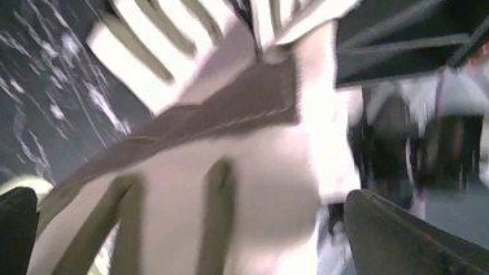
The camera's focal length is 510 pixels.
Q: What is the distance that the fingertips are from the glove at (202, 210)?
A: approximately 10 millimetres
